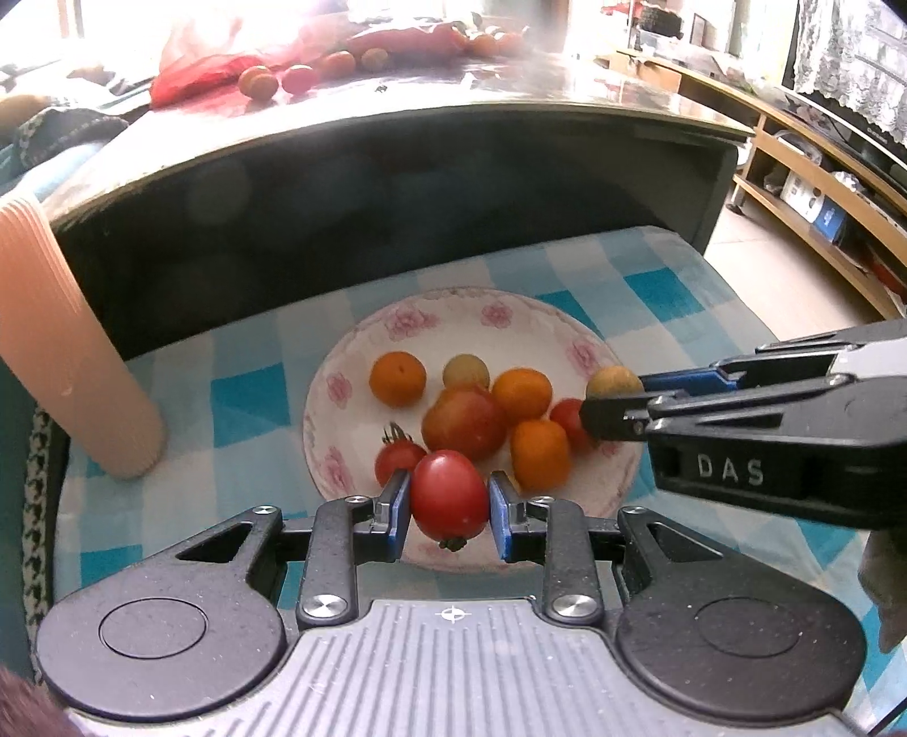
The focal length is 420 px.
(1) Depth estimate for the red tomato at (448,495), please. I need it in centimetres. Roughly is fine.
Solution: 14 centimetres
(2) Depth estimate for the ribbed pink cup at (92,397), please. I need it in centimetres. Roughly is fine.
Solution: 17 centimetres
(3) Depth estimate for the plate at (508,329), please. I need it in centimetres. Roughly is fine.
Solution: 28 centimetres
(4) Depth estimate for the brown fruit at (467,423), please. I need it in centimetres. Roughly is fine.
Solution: 21 centimetres
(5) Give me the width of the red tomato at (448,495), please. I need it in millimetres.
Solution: 27 millimetres
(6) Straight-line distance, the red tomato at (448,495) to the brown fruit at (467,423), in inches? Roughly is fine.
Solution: 3 inches
